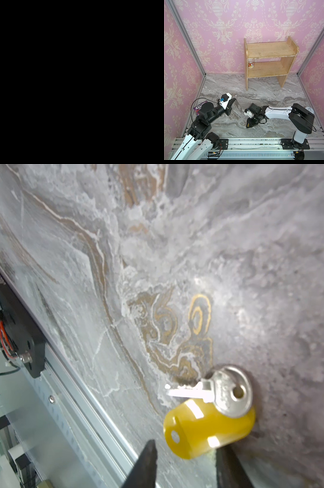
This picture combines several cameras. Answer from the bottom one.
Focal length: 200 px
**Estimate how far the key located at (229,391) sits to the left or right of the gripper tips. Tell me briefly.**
Should be 1.7 centimetres to the right.

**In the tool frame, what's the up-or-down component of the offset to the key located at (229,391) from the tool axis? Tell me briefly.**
3.6 centimetres up in the tool frame.

